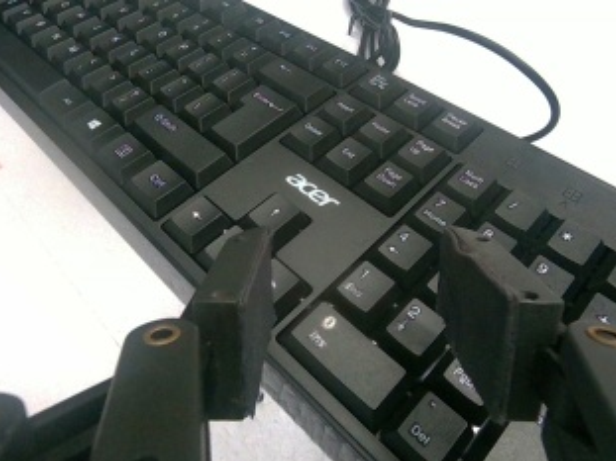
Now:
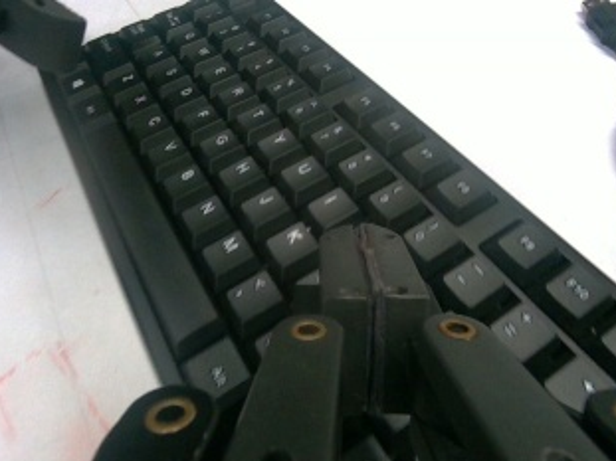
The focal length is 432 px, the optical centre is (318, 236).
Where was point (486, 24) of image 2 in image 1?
out of view
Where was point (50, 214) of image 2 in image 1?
out of view
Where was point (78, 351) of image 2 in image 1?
out of view
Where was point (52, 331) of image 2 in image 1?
out of view
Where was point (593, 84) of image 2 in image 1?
out of view
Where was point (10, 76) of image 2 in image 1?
out of view
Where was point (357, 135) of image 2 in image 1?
out of view
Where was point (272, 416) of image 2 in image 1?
on the gripper
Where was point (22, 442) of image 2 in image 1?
out of view
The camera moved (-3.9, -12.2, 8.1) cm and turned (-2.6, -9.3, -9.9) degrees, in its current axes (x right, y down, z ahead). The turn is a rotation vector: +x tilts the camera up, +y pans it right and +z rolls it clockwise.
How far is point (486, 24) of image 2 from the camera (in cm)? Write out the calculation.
In image 1: out of view, so can't triangulate
Depth by eye ≈ 24.0 cm
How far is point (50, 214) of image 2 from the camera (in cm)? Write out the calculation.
In image 1: out of view, so can't triangulate
Depth by eye ≈ 18.1 cm
